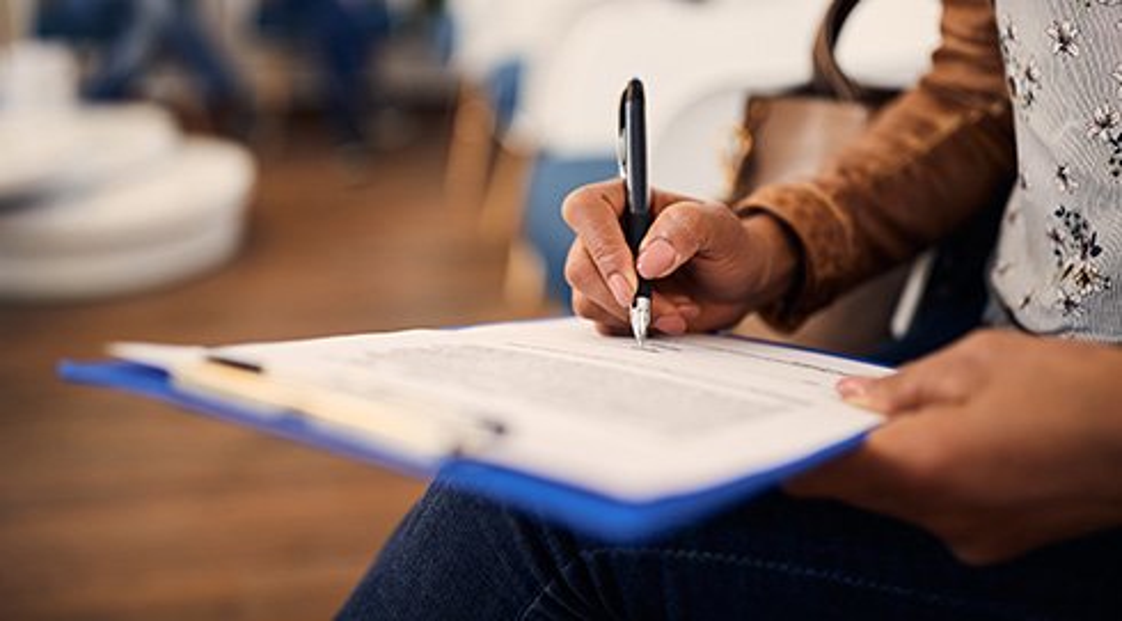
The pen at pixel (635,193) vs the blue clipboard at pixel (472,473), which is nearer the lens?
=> the blue clipboard
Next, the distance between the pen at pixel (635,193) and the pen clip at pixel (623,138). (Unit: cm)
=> approx. 3.7 cm
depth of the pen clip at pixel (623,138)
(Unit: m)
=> approx. 1.066 m
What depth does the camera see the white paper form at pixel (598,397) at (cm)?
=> approx. 85.5 cm
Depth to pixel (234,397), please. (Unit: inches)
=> approx. 33.1 in
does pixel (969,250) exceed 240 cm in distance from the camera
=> no
